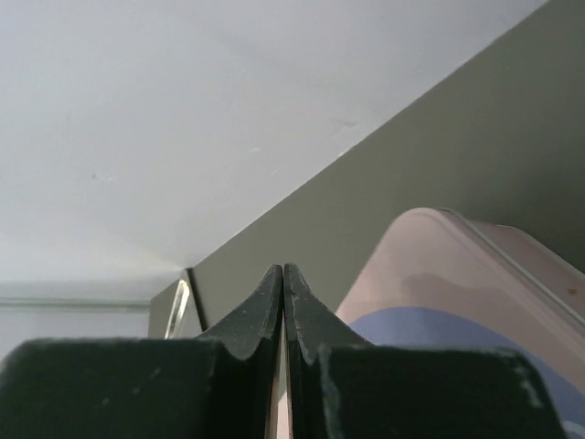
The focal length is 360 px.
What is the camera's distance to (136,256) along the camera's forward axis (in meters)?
0.57

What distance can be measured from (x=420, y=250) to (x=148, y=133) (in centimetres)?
21.0

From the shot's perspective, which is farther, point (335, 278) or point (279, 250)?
point (279, 250)

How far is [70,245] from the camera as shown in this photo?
0.50 m

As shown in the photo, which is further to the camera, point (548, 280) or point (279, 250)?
point (279, 250)

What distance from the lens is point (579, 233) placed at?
0.14 m

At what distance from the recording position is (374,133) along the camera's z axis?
0.26 metres

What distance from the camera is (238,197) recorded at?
0.37 m

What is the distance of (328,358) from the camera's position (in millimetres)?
33

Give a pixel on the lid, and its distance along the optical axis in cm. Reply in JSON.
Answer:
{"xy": [457, 283], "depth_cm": 12.1}

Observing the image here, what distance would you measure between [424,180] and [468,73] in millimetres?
63

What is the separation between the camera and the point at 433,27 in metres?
0.18

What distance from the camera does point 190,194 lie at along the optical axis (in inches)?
14.10

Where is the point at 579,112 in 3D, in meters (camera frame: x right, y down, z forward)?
(0.120, -0.046, 0.148)

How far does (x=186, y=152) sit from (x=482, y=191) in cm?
21.3

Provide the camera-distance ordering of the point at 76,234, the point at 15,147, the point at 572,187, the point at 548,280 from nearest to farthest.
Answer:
the point at 548,280 < the point at 572,187 < the point at 15,147 < the point at 76,234

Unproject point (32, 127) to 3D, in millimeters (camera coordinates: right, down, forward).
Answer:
(-179, -65, 244)

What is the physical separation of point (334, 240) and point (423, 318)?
0.16 m
